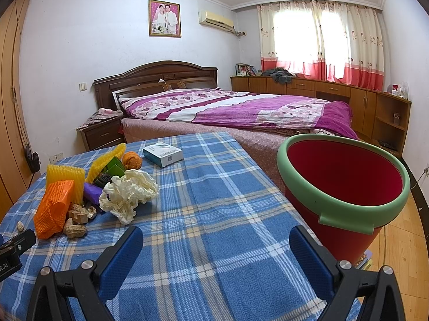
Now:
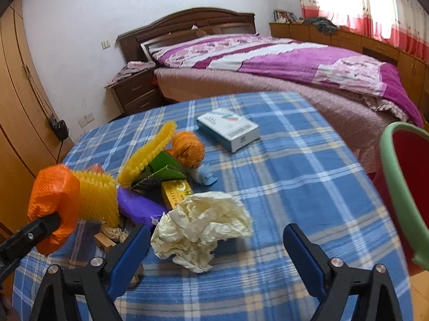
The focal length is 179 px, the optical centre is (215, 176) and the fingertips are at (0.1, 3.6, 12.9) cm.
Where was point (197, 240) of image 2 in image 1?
[125, 199]
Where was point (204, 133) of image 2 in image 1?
[147, 159]
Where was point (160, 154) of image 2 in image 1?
[113, 158]
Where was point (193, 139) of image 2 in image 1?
[135, 155]
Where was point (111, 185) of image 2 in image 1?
[81, 173]
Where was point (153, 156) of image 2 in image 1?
[109, 160]
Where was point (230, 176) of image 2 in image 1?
[157, 179]
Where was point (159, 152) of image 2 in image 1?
[113, 159]
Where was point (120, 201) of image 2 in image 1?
[85, 187]
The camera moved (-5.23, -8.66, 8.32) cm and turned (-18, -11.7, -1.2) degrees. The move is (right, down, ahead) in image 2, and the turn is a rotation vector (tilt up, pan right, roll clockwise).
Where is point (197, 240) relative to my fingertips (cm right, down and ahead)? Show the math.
In image 1: (125, 199)
Lens distortion: large, but it mostly cancels out here
With the camera's turn undone = (125, 199) rotated by (18, 11.7, 1.2) degrees = (167, 141)
Disparity in y = 141 - 240 = -99 px
Pixels from centre = 141 - 176 = -35 px
Depth = (focal length · move down - pixels from centre · move ahead) / disparity = (179 · (-8.66) - (-35) · 8.32) / (-99) = (-1550.14 - (-291.2)) / (-99) = -1258.94 / (-99) = 12.7 cm
Right of the camera ≈ -1.3 cm
Down from the camera ≈ 4.8 cm
From the fingertips = (right, down, depth) - fingertips = (-1.3, 4.8, 12.7) - (0.1, 3.6, 12.9) = (-1.4, 1.2, -0.2) cm
Between the fingers? maybe
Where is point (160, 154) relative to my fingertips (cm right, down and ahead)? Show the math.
In image 1: (113, 158)
Lens distortion: large, but it mostly cancels out here
With the camera's turn undone = (113, 158) rotated by (18, 11.7, 1.2) degrees = (152, 100)
Disparity in y = 100 - 154 = -54 px
Pixels from centre = 100 - 176 = -76 px
Depth = (focal length · move down - pixels from centre · move ahead) / disparity = (179 · (-8.66) - (-76) · 8.32) / (-54) = (-1550.14 - (-632.32)) / (-54) = -917.82 / (-54) = 17.0 cm
Right of the camera ≈ -5.4 cm
Down from the camera ≈ -2.2 cm
From the fingertips = (right, down, depth) - fingertips = (-5.4, -2.2, 17.0) - (0.1, 3.6, 12.9) = (-5.5, -5.8, 4.1) cm
Between the fingers? no
